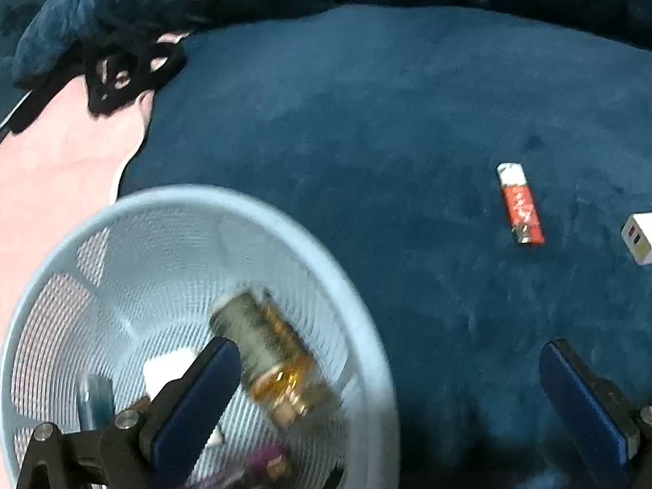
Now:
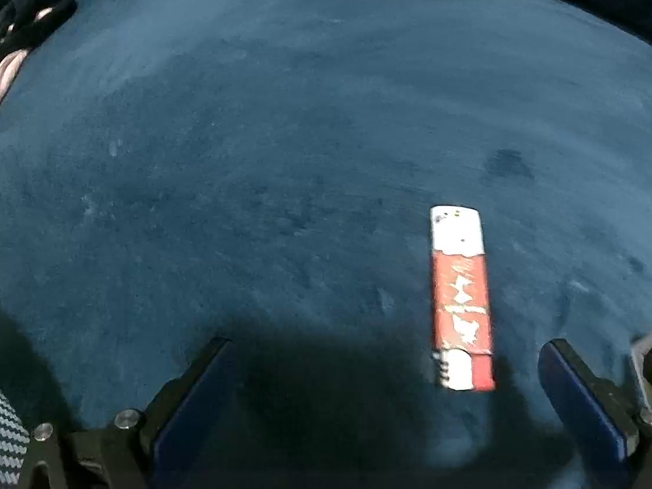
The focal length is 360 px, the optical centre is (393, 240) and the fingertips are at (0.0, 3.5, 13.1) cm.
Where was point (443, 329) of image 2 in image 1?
[513, 217]
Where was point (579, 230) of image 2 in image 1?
[580, 173]
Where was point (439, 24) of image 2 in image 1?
[479, 63]
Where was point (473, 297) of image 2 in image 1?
[525, 202]
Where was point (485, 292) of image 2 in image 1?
[531, 200]
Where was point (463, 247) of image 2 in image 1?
[516, 181]
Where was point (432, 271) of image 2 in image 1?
[502, 194]
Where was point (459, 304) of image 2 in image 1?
[519, 206]
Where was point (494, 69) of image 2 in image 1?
[519, 89]
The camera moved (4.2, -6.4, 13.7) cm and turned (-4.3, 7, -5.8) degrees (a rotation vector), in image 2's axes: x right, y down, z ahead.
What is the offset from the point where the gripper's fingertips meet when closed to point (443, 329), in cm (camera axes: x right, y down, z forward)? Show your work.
Match in image 1: (513, 217)
Lens distortion: small
Without the rotation = (513, 217) rotated by (4.3, -7, 5.8) degrees = (469, 201)
Shift in y = 201 - 329 = -128 px
Pixels from centre = 201 - 240 = -39 px
Depth = (focal length * move down - pixels from centre * move ahead) / shift = (360 * (-6.4) - (-39) * 13.7) / (-128) = (-2304 - (-534.3)) / (-128) = -1769.7 / (-128) = 13.8 cm
Right of the camera ≈ 2.0 cm
Down from the camera ≈ 3.6 cm
From the fingertips = (right, down, depth) - fingertips = (2.0, 3.6, 13.8) - (0.0, 3.5, 13.1) = (2.0, 0.1, 0.7) cm
Between the fingers? maybe
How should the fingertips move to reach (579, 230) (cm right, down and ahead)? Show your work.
Match in image 1: (580, 173)
Lens distortion: too large to triangulate
Depth ≈ 17.5 cm
Right of the camera ≈ 10.0 cm
Down from the camera ≈ -0.5 cm
From the fingertips = (right, down, depth) - fingertips = (10.0, -0.5, 17.5) - (0.0, 3.5, 13.1) = (10.0, -4.0, 4.4) cm
Between the fingers? no
